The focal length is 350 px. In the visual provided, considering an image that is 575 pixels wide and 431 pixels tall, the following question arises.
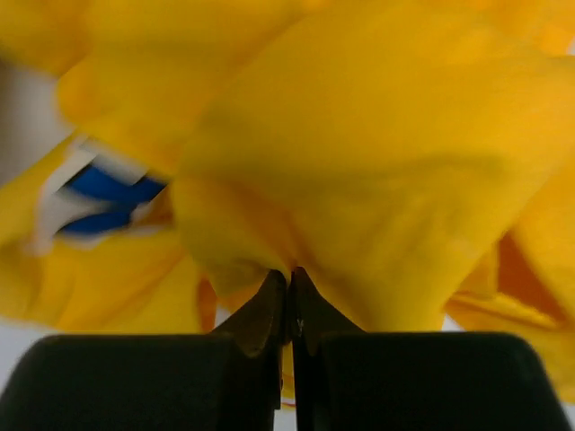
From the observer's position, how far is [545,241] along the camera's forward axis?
0.169 metres

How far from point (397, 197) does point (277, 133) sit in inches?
2.07

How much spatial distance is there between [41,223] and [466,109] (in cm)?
19.2

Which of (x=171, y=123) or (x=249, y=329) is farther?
(x=171, y=123)

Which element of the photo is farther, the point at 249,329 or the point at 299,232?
the point at 299,232

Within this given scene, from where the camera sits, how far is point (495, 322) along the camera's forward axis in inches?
7.61

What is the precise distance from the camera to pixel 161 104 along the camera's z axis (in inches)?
6.08

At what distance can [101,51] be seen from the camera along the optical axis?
15.1cm

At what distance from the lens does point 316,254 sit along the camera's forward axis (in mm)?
147

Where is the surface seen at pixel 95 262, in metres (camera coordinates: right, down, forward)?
(-0.106, 0.024, 0.190)

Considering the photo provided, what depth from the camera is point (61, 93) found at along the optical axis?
0.520 ft

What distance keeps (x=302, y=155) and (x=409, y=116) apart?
0.042m

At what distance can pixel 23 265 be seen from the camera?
0.583 ft

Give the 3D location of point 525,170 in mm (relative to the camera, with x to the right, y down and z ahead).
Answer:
(88, -18, 132)

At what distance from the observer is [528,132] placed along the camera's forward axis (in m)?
0.130

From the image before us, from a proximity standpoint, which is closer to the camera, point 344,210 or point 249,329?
point 249,329

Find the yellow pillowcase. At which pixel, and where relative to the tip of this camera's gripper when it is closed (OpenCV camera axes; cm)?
[359,153], offset (2.7, -4.7, -1.8)

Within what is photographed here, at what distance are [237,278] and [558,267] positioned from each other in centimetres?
15.4
